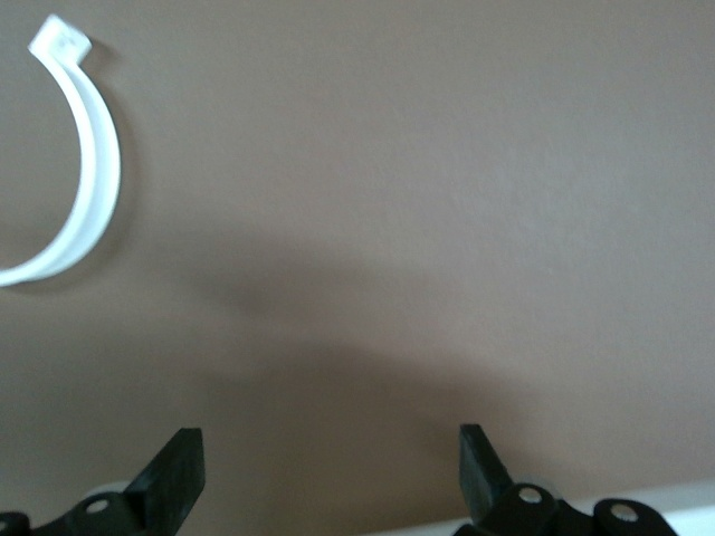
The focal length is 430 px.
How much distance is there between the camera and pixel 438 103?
0.253 meters

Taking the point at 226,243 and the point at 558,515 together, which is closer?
the point at 558,515

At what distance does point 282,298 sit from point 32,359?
0.181m

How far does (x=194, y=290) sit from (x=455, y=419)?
0.605ft

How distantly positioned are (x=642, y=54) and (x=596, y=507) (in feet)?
0.819

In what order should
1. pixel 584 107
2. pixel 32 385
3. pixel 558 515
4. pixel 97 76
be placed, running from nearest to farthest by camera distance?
1. pixel 558 515
2. pixel 584 107
3. pixel 97 76
4. pixel 32 385

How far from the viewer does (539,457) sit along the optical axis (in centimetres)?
26.9

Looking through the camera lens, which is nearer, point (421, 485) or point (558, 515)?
point (558, 515)

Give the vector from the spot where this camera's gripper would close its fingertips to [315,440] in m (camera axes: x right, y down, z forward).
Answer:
(-0.019, 0.047, 0.117)

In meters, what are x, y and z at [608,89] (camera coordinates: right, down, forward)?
(0.141, -0.104, 0.244)

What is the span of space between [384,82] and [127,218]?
0.183m

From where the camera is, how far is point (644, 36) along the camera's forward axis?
9.45 inches

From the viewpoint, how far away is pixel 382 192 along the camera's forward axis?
261 millimetres

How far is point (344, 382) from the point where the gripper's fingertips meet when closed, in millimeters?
111

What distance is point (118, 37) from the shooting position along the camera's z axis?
26.6 cm

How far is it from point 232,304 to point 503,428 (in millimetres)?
187

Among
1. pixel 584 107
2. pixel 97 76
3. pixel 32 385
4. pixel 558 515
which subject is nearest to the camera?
pixel 558 515

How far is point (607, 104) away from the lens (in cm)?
24.5

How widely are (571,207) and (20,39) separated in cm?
35.5

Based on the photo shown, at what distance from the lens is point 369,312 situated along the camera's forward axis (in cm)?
26.9

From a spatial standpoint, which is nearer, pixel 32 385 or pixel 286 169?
pixel 286 169

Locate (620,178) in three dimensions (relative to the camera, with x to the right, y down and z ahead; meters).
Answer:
(0.150, -0.055, 0.248)

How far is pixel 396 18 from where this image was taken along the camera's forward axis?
250 millimetres

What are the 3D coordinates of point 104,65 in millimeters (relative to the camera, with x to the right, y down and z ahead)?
(-160, -130, 268)

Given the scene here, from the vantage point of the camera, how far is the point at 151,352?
28.5 centimetres

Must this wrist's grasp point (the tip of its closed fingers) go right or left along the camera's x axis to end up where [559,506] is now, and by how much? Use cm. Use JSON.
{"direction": "right", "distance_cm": 5.7}

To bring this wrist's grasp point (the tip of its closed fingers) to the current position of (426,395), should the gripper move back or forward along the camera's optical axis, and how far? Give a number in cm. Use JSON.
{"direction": "forward", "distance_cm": 10.7}
